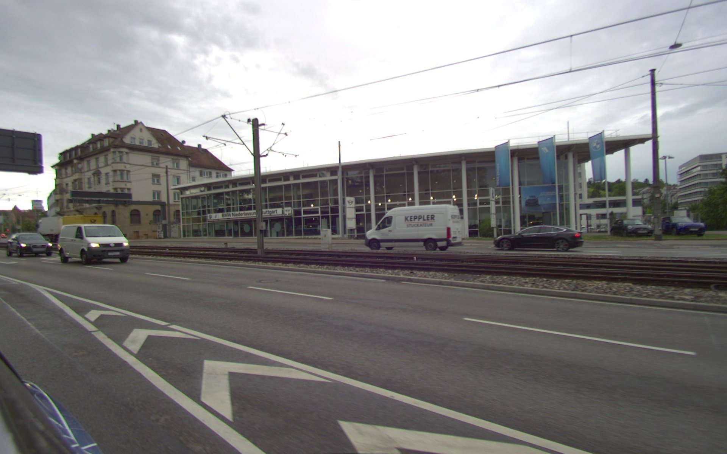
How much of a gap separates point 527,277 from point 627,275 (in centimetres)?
260

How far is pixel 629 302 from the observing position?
756 cm

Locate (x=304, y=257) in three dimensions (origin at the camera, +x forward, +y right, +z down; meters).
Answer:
(17.90, -2.53, 1.47)

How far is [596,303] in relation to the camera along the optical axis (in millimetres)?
7775

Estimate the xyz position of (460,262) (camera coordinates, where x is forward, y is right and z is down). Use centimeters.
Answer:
(1494, 405, 142)

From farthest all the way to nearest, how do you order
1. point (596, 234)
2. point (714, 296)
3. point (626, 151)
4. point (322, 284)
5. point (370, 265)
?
1. point (626, 151)
2. point (596, 234)
3. point (370, 265)
4. point (322, 284)
5. point (714, 296)

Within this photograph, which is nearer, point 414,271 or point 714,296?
point 714,296

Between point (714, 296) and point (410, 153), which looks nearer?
point (714, 296)

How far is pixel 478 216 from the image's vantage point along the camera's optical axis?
21.0 m

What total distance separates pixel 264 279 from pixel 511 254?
1125 cm

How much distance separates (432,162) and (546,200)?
12.5 metres

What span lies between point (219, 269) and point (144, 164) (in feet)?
222

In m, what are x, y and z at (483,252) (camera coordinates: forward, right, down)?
(17.85, 5.93, 1.25)

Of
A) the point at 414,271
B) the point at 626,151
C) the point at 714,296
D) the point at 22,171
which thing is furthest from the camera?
the point at 626,151

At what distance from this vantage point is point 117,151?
2656 inches

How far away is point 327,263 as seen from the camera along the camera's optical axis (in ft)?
49.6

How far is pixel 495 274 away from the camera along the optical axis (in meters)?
11.3

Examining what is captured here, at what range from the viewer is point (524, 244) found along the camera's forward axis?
21.1 m

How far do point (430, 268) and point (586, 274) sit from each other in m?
4.52

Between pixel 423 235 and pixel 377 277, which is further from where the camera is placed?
pixel 423 235

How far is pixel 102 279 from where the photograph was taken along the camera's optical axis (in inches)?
477

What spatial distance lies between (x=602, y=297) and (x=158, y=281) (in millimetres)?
11636

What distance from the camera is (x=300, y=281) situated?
1104 cm
